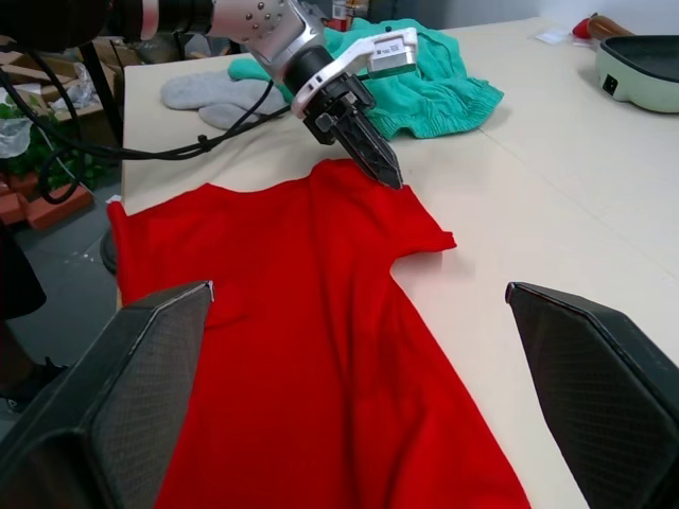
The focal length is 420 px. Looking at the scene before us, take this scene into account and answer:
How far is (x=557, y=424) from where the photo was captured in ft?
0.266

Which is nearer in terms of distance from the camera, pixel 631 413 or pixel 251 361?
pixel 631 413

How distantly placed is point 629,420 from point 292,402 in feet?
0.626

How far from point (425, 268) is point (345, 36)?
345mm

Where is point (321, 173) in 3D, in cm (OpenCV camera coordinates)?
(-1.6, -7.2, 37.9)

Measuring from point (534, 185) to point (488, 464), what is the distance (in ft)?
0.930

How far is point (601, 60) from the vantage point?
0.563 metres

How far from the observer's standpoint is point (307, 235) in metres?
0.326

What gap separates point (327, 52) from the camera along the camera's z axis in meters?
0.346

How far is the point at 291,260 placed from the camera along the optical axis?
308 mm

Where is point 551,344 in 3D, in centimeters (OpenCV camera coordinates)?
(4.3, 1.9, 8.4)

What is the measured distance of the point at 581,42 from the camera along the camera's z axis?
706 mm

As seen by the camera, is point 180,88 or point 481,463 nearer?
point 481,463

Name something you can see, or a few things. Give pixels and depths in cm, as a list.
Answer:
- socks (218, 95): 50.0 cm

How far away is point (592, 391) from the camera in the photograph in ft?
0.229

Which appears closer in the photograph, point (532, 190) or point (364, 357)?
point (364, 357)

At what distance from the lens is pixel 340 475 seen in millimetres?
202

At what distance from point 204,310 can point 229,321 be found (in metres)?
0.181
